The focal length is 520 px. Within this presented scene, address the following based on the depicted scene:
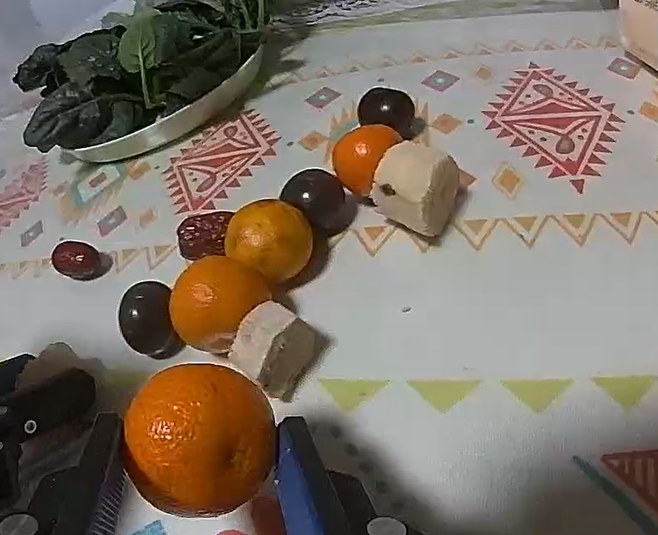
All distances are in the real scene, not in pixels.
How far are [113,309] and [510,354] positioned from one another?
0.563 ft

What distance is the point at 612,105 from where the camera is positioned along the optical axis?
0.229 metres

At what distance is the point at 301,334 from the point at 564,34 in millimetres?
263

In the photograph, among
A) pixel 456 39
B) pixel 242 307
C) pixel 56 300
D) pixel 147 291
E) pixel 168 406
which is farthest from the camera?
pixel 456 39

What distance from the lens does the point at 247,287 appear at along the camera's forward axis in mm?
171

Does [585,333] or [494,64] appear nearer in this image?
[585,333]

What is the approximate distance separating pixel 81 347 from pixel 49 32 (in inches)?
17.19

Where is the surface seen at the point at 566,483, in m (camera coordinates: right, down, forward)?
(0.071, 0.058, 0.129)

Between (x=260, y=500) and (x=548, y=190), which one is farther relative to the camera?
(x=548, y=190)

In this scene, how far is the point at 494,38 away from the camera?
29.8 centimetres

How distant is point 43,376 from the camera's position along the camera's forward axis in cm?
18.6

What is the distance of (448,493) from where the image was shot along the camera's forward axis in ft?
0.449

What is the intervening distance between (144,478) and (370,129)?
0.158 m

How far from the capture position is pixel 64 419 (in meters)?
0.165

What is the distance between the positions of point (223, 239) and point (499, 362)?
12.3cm

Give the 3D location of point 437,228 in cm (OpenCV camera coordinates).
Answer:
(4.2, -1.5, 19.6)

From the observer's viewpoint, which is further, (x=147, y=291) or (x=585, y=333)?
(x=147, y=291)

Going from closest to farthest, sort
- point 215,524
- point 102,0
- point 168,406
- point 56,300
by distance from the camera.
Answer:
point 168,406
point 215,524
point 56,300
point 102,0

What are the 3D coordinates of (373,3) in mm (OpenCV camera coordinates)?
(42, -192, 350)

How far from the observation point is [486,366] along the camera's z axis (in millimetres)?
161

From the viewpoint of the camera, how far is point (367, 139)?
0.205m

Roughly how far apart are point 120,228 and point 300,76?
0.154 metres

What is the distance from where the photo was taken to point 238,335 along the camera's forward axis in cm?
16.2
